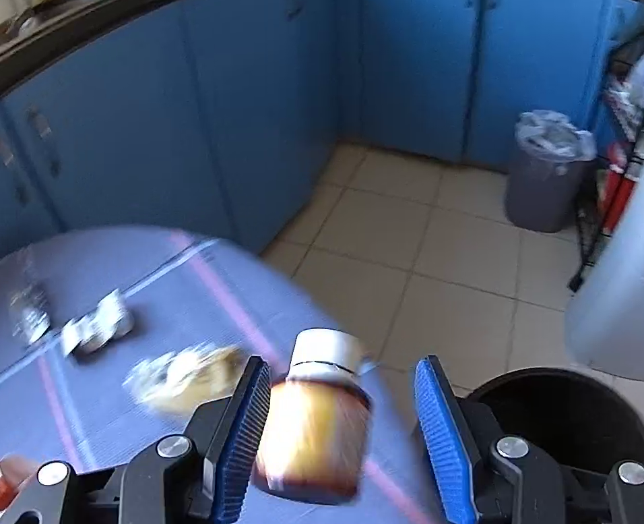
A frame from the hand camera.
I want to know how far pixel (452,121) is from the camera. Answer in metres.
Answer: 1.301 m
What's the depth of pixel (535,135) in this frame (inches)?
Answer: 40.3 in
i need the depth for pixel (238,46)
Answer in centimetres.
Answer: 79.0 cm
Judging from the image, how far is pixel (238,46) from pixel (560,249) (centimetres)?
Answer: 106.4 cm
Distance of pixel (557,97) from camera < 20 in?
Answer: No
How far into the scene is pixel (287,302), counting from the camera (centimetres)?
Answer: 30.7 cm
